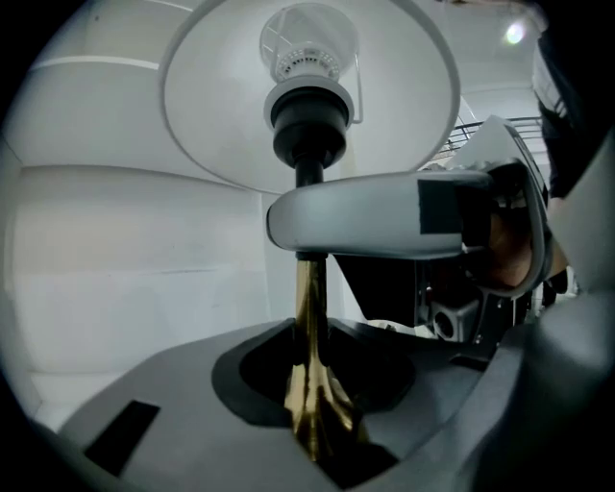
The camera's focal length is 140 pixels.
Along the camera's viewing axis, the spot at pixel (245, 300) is 36 centimetres out.
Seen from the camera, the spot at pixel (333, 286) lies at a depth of 28 centimetres.
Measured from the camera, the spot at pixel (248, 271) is 39 centimetres away.
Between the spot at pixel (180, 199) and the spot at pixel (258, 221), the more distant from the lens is the spot at pixel (258, 221).
